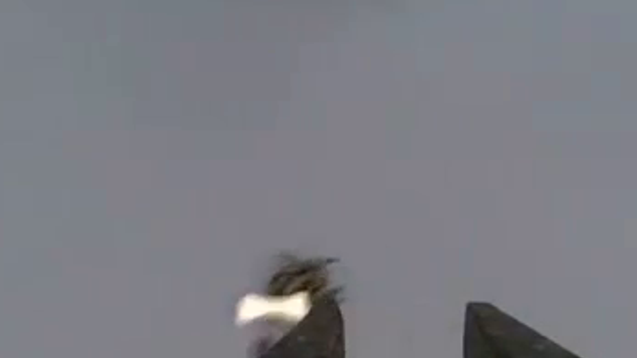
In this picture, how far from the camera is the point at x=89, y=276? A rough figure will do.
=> The range from the camera to the point at x=89, y=276 is 22 cm.
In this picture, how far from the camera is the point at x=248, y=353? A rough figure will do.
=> The range from the camera to the point at x=248, y=353 is 21 cm.
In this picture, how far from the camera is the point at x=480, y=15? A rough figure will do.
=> The range from the camera to the point at x=480, y=15 is 30 cm.
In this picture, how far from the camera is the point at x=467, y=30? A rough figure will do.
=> The range from the camera to the point at x=467, y=30 is 30 cm.
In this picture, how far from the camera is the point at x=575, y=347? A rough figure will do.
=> The range from the camera to the point at x=575, y=347 is 23 cm.
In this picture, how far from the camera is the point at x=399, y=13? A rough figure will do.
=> The range from the camera to the point at x=399, y=13 is 30 cm.
